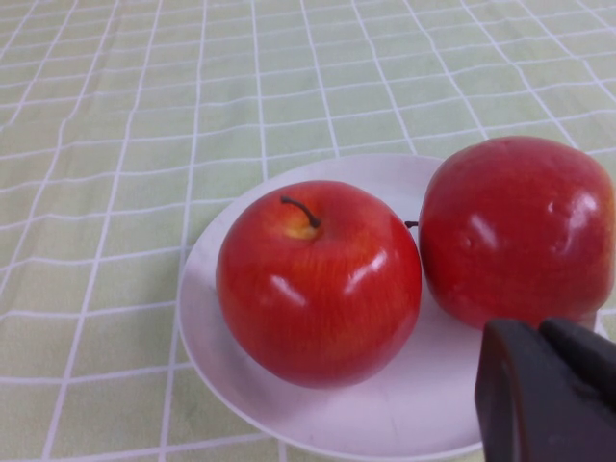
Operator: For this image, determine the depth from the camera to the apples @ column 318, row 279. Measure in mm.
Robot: about 200 millimetres
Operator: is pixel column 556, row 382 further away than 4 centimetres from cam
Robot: yes
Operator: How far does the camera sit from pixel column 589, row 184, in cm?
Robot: about 21.2 centimetres
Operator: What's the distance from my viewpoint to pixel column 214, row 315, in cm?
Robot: about 27.4 centimetres
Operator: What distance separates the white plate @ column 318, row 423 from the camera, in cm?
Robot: about 23.4 centimetres
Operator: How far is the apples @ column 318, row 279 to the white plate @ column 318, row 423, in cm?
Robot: about 6.9 centimetres
